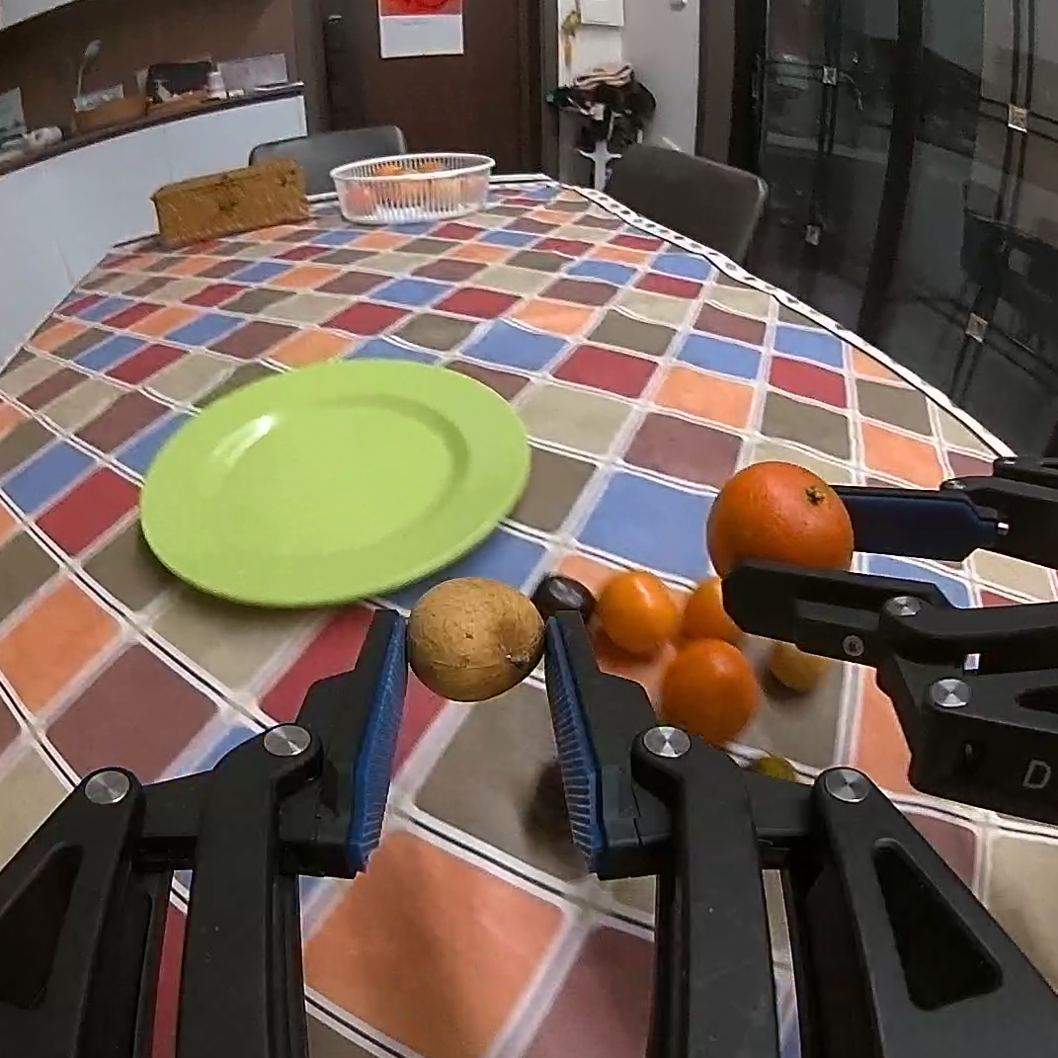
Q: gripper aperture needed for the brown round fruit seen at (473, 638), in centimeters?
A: 2.7 cm.
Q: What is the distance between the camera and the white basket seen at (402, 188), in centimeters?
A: 79.6 cm.
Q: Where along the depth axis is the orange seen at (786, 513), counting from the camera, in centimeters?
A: 13.6 cm.
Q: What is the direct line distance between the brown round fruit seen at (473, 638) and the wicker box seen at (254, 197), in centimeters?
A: 95.5 cm.
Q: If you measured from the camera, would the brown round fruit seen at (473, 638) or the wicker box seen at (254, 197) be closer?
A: The brown round fruit.
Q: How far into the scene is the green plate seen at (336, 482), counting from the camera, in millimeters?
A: 335 mm.
